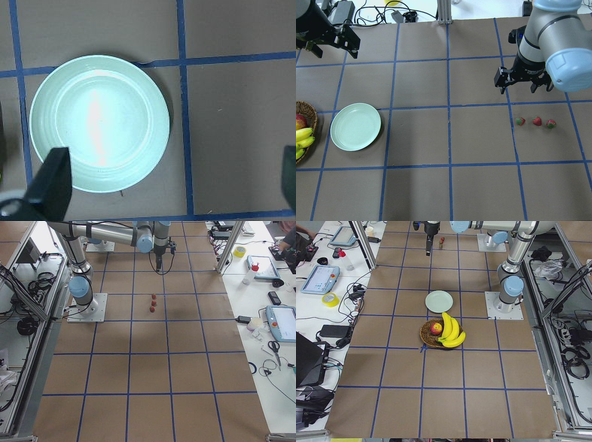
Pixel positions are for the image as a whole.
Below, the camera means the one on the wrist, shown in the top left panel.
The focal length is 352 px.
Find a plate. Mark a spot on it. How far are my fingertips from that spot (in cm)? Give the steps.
Where the fingertips would meet: at (176, 154), depth ≈ 15.9 cm
Plate: at (99, 123), depth ≈ 51.4 cm
Ahead = object depth - fingertip depth = 51.4 - 15.9 = 35.5 cm
Right of the fingertips ≈ -8.6 cm
Down from the fingertips ≈ 4.1 cm
Straight-line distance = sqrt(ahead^2 + right^2 + down^2) = sqrt(35.5^2 + (-8.6)^2 + 4.1^2) = 36.8 cm
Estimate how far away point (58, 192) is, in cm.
12.6
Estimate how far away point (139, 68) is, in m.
0.486
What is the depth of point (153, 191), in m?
0.527
